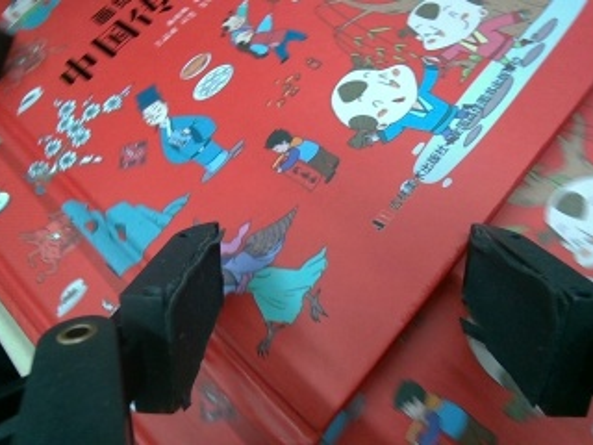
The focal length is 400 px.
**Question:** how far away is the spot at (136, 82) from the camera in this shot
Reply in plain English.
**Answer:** About 14.9 cm from the camera.

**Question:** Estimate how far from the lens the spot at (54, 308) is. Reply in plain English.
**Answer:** The camera is 12.1 cm from the spot at (54, 308).

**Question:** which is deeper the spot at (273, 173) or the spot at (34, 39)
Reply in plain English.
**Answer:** The spot at (34, 39) is the farther one.

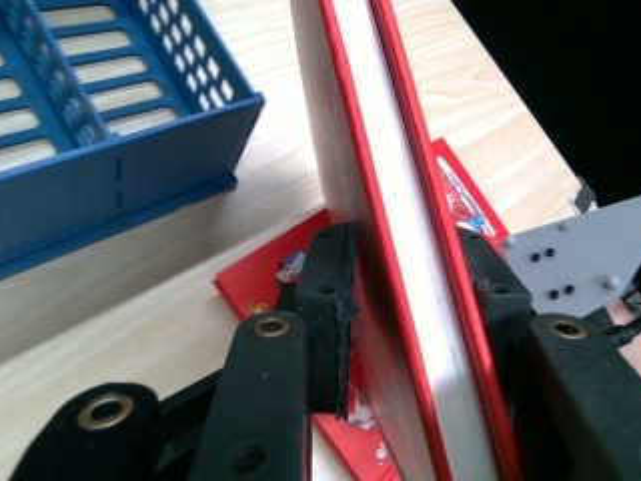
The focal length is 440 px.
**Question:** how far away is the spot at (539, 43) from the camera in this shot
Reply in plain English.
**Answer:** About 107.0 cm from the camera.

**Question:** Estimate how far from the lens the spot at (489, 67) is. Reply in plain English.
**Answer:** The camera is 50.8 cm from the spot at (489, 67).

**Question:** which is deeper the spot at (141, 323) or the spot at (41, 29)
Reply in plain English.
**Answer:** The spot at (141, 323) is the farther one.

